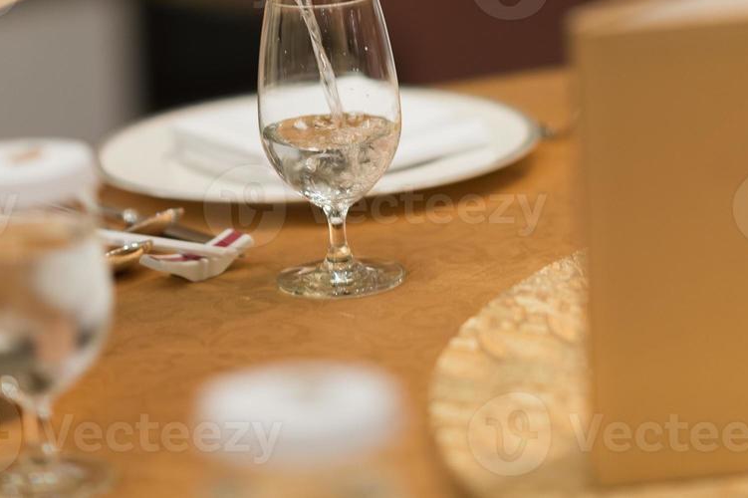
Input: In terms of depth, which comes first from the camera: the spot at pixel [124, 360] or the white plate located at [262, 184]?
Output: the spot at pixel [124, 360]
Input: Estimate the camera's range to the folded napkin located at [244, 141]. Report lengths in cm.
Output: approx. 162 centimetres
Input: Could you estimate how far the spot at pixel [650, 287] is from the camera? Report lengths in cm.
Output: approx. 112 centimetres
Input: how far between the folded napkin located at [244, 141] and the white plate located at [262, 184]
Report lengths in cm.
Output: approx. 5 centimetres
